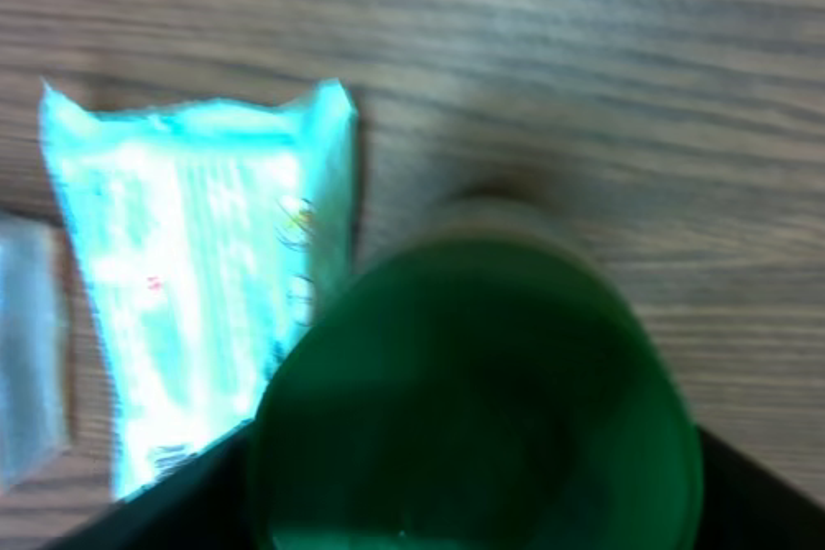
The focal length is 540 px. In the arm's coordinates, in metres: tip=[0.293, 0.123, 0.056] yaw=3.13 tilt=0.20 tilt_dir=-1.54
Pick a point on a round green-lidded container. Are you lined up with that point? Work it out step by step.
Round green-lidded container: pixel (474, 426)
Where the gripper would land: (477, 447)
Gap right in the image: about 0.000 m
Gap up in the image: about 0.014 m
Image right, in the arm's axes = (cos(yaw), sin(yaw)) = (cos(3.13), sin(3.13)) = (-1.000, 0.012)
Image up, in the arm's axes = (-sin(yaw), cos(yaw)) = (-0.012, -1.000)
Move = gap right * image right + gap up * image up = 0.000 * (-1.000, 0.012) + 0.014 * (-0.012, -1.000) = (0.000, -0.014) m
Goal = tip + move = (0.293, 0.123) + (0.000, -0.014) = (0.293, 0.109) m
Distance to move = sqrt(0.000^2 + (-0.014)^2) = 0.014 m
Lined up (within 0.02 m)? 0.014 < 0.02, so yes
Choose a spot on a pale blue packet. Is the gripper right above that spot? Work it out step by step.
Pale blue packet: pixel (207, 186)
Where the gripper would land: (477, 447)
Gap right in the image: about -0.066 m
Gap up in the image: about 0.041 m
Image right, in the arm's axes = (cos(yaw), sin(yaw)) = (cos(3.13), sin(3.13)) = (-1.000, 0.012)
Image up, in the arm's axes = (-sin(yaw), cos(yaw)) = (-0.012, -1.000)
Move = gap right * image right + gap up * image up = -0.066 * (-1.000, 0.012) + 0.041 * (-0.012, -1.000) = (0.066, -0.042) m
Goal = tip + move = (0.293, 0.123) + (0.066, -0.042) = (0.359, 0.081) m
Distance to move = sqrt(0.066^2 + (-0.042)^2) = 0.078 m
Lined up (within 0.02 m)? 0.078 >= 0.02, so no
